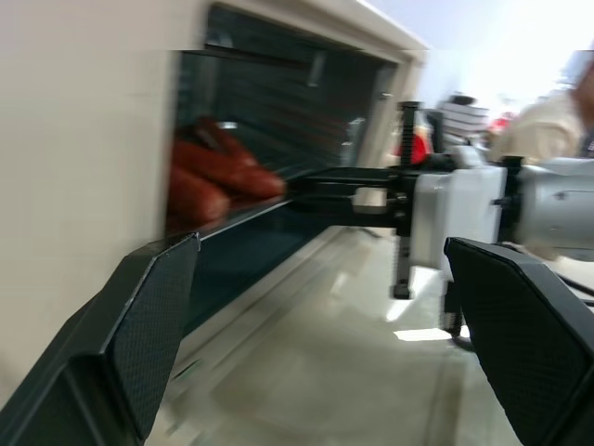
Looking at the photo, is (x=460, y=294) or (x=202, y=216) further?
(x=202, y=216)

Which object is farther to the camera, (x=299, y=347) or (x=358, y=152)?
(x=358, y=152)

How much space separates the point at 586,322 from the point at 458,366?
0.250 meters

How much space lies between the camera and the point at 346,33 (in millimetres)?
193

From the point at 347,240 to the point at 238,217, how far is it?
21.2 centimetres

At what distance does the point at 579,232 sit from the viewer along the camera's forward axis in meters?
0.186

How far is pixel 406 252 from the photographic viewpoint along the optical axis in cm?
21.4

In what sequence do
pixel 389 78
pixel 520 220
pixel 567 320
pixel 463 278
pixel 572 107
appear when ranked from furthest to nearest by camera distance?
pixel 572 107 → pixel 389 78 → pixel 520 220 → pixel 463 278 → pixel 567 320

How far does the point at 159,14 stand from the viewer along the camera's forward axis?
100 millimetres

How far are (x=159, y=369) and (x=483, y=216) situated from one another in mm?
163

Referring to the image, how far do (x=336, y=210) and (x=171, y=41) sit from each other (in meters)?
0.152

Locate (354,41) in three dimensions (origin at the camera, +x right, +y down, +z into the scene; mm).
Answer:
(33, -104, 207)

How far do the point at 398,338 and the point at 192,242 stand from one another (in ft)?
0.788

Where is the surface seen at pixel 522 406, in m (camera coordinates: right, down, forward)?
(0.043, 0.035, 0.068)

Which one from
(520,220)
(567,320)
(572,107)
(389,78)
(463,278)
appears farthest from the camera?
(572,107)

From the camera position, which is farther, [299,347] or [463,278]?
[299,347]

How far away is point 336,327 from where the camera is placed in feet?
0.932

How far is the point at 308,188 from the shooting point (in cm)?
24.5

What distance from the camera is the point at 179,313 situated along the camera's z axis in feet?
0.278

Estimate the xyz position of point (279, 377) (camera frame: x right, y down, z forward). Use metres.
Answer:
(-0.011, 0.098, 0.233)

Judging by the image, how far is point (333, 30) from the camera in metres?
0.182

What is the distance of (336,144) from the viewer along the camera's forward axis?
14.62 inches

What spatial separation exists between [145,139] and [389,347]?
23.9cm
